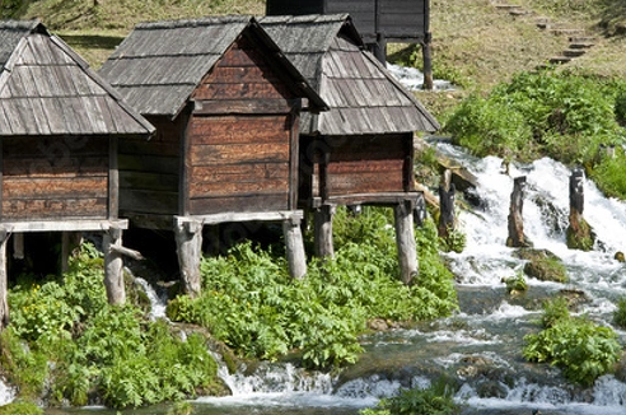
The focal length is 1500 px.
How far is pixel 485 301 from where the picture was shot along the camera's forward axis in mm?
24798

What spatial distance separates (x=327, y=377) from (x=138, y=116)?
4450mm

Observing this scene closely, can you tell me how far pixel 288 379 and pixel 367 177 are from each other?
16.5 ft

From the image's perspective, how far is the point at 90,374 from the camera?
1988 cm

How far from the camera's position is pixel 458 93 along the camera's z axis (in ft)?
122

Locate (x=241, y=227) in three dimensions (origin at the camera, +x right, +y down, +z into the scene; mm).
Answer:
(-1176, 323, 24599)

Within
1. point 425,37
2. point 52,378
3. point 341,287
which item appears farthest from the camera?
point 425,37

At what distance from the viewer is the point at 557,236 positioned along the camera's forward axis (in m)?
29.5

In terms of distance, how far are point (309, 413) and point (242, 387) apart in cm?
151

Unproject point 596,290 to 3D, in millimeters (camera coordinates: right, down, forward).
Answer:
(4817, 1418, 25666)

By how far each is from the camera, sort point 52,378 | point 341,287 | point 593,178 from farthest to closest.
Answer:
point 593,178
point 341,287
point 52,378

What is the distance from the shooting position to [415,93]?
121 feet

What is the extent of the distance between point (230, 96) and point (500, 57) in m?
20.1

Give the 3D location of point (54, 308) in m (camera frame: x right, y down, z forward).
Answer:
(-3.58, 1.40, 20.78)

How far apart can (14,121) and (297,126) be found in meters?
4.95

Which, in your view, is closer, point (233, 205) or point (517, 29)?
point (233, 205)

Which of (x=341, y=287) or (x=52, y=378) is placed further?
(x=341, y=287)

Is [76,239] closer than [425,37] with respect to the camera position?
Yes

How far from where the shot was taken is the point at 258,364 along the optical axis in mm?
21005

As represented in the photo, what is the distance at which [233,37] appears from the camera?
22191 mm

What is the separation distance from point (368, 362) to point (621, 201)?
11282mm

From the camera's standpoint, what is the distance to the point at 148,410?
19459mm

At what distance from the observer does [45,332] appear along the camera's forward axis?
803 inches
